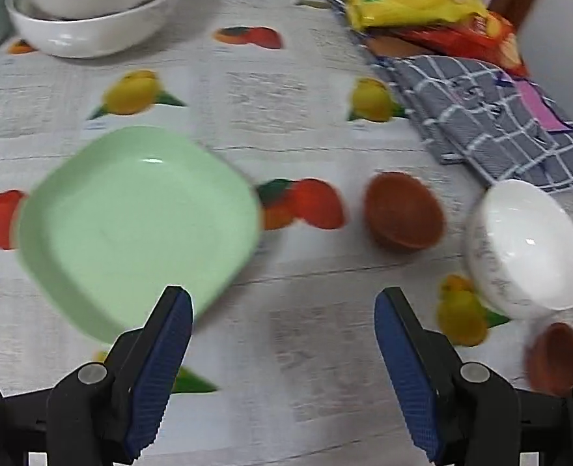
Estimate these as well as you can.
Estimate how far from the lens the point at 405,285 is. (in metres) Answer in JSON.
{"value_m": 0.300}
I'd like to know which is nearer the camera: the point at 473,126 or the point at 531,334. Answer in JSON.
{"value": "point at 531,334"}
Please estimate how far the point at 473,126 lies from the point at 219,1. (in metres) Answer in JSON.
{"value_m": 0.365}
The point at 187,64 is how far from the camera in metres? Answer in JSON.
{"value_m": 0.374}
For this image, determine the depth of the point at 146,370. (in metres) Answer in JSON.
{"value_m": 0.081}
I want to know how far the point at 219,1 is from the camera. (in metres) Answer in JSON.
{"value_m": 0.470}
